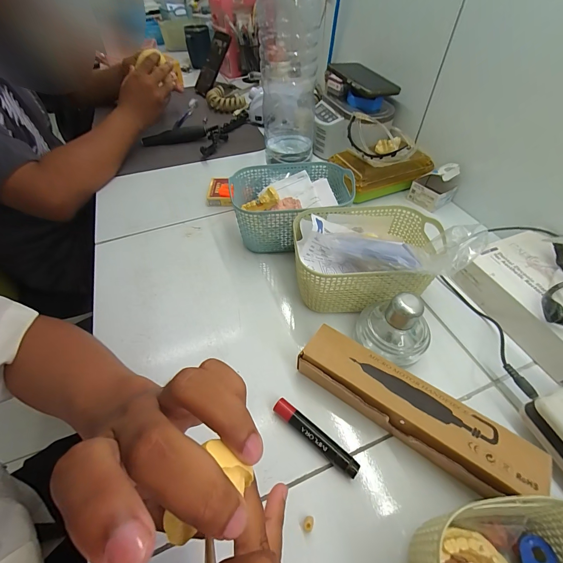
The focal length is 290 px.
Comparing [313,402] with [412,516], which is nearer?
[412,516]

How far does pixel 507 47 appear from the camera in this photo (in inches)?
25.42

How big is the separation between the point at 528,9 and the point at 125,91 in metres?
0.863

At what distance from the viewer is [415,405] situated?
0.256 m

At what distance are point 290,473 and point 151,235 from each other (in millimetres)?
397

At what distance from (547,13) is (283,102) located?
580 millimetres

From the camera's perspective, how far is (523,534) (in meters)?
0.216

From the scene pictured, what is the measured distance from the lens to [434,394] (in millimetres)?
263

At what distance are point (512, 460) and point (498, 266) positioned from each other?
0.222 m

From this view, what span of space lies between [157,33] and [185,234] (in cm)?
145.7

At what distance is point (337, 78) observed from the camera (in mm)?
561

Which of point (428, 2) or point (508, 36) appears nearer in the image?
point (508, 36)

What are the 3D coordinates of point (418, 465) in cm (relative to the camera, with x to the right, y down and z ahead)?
(12.2, 16.4, 25.6)

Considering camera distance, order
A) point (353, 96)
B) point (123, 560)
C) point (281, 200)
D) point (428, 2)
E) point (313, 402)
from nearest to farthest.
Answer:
point (123, 560), point (313, 402), point (281, 200), point (353, 96), point (428, 2)

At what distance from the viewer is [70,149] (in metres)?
0.523

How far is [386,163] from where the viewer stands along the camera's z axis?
0.495 meters

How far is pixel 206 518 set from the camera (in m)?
0.100

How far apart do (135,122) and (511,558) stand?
0.841 metres

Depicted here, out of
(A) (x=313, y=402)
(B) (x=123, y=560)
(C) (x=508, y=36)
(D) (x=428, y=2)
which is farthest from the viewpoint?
(D) (x=428, y=2)

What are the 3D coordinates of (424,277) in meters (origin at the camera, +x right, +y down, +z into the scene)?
(0.156, -0.004, 0.311)

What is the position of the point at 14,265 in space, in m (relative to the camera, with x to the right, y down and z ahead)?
(-0.642, -0.038, 0.688)

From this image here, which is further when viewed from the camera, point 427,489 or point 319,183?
point 319,183

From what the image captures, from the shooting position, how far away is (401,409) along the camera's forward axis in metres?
0.253
